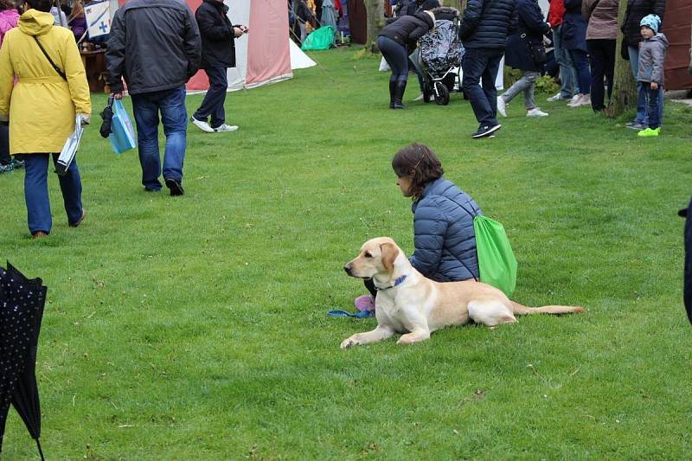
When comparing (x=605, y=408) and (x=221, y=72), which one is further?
(x=221, y=72)

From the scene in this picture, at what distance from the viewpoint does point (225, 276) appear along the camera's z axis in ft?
22.9

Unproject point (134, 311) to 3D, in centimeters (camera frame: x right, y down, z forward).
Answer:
(-143, 55, 620)

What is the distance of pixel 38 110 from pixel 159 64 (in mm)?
1962

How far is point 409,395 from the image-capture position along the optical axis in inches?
182

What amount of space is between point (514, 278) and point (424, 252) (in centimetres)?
64

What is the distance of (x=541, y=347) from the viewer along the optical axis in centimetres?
518

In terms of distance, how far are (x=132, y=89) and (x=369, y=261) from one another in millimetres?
5211

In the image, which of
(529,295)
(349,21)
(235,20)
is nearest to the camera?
(529,295)

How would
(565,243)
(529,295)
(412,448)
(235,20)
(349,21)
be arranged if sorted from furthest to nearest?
(349,21) > (235,20) > (565,243) > (529,295) > (412,448)

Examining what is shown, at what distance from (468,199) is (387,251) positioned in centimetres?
88

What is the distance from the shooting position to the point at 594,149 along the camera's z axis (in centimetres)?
1130

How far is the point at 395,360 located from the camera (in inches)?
199

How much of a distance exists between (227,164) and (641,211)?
17.7 feet

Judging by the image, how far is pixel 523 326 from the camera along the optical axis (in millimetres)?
5484

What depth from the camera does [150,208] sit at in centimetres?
943

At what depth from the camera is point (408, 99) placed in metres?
17.7

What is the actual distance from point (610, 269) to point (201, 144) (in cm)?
777

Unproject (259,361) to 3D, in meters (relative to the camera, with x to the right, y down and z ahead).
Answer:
(-0.49, 0.74, 5.18)

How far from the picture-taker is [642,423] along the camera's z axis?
4254mm

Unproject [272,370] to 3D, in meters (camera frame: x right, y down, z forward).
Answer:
(-0.40, 0.77, 5.04)

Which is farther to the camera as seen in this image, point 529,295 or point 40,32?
point 40,32
